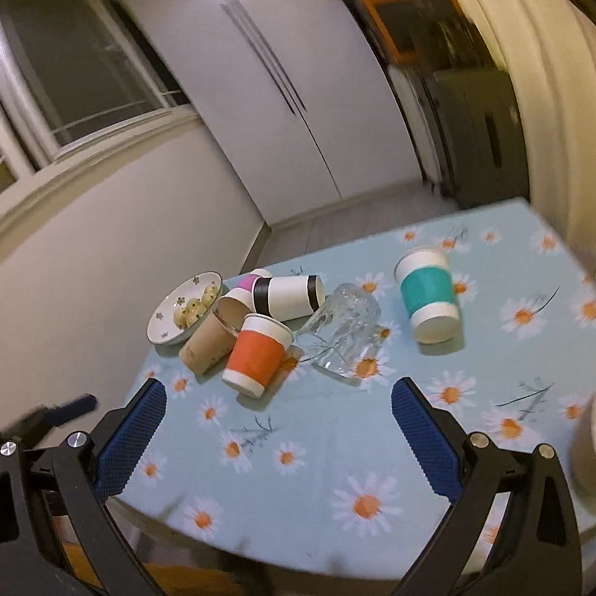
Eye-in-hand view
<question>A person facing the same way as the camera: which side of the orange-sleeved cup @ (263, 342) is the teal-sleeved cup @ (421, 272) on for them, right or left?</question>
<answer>Right</answer>
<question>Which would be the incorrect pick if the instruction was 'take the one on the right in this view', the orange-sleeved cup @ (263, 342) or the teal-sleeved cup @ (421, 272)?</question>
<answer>The orange-sleeved cup</answer>
